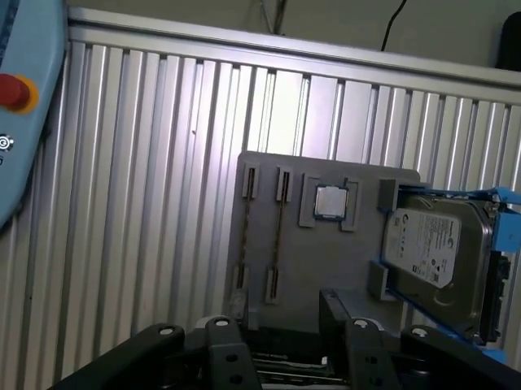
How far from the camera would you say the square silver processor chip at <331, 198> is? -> 34cm
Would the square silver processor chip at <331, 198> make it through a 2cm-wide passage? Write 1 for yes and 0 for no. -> 0
